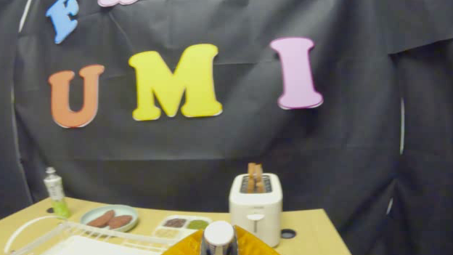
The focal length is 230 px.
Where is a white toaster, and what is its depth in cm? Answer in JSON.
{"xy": [255, 205], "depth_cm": 50.5}
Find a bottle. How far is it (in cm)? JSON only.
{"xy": [56, 193], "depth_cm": 61.6}
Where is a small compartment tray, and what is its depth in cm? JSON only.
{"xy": [181, 224], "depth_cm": 65.8}
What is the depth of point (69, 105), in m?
0.84
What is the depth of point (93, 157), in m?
0.87
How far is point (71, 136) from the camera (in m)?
0.86
